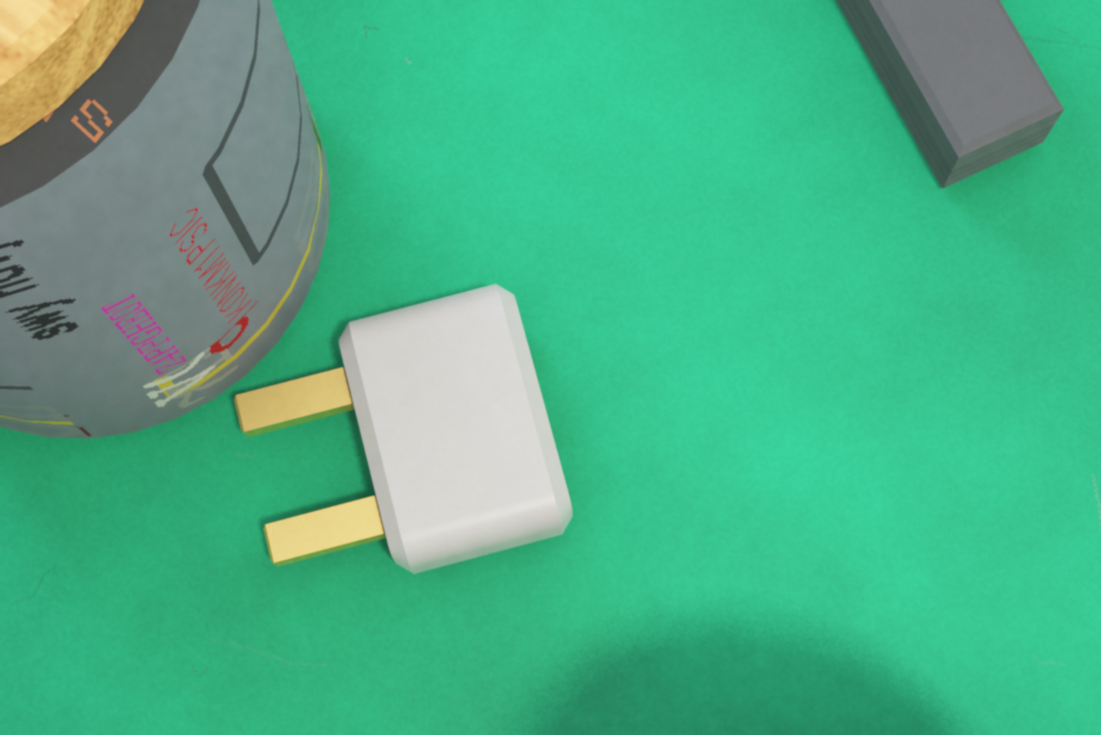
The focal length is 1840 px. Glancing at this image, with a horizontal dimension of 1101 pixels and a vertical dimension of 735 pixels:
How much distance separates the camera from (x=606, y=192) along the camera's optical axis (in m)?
0.32

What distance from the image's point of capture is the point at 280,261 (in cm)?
28.5

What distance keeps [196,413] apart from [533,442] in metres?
0.06

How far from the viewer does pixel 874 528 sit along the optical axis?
0.30m

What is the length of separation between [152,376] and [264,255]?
25mm

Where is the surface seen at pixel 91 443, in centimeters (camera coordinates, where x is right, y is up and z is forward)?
(-7.7, -1.3, 30.7)

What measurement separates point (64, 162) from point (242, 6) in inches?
1.47

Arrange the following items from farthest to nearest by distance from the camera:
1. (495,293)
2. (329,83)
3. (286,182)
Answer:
(329,83)
(495,293)
(286,182)

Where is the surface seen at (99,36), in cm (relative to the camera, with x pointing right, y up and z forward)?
(-4.9, 3.6, 20.0)

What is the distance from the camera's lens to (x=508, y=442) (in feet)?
0.95

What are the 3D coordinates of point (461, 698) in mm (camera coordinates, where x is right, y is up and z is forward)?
(-14, -53, 295)

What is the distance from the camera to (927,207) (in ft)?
1.03

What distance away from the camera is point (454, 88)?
323 millimetres

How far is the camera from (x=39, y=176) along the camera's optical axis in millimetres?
207

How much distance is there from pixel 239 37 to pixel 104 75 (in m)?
0.03

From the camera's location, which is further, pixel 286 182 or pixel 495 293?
pixel 495 293

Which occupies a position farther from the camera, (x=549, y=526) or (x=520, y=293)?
(x=520, y=293)

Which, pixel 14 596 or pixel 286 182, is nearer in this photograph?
pixel 286 182

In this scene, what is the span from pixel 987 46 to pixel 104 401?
0.505 feet

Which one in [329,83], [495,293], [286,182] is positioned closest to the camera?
[286,182]

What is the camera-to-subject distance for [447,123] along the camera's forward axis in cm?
32.1

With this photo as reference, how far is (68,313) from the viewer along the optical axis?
243mm

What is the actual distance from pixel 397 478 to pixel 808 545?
68 mm
